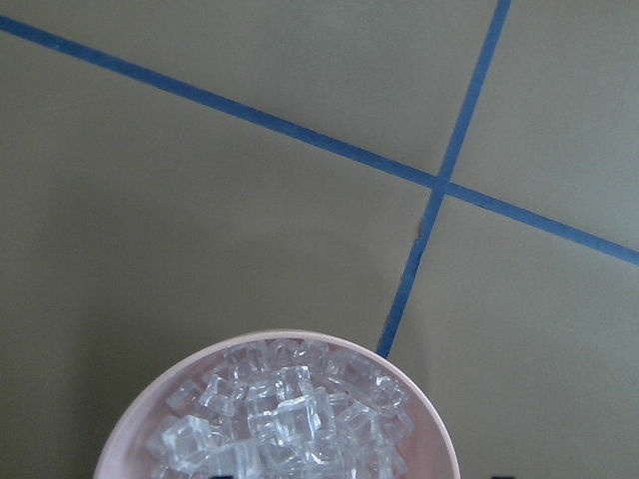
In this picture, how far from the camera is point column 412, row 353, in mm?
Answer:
It's about 357 mm away.
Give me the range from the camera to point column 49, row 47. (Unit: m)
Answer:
That's 0.32 m.
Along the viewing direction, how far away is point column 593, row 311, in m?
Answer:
0.37 m or so.
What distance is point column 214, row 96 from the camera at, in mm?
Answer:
332 mm.
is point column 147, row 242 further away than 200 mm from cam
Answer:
yes
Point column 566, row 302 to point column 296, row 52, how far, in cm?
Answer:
roughly 29 cm
